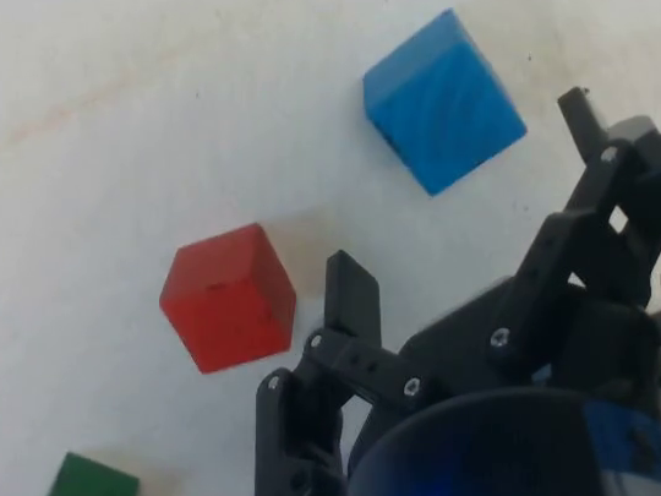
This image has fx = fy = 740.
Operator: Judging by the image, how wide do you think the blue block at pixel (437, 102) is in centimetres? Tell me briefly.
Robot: Close to 4.9 cm.
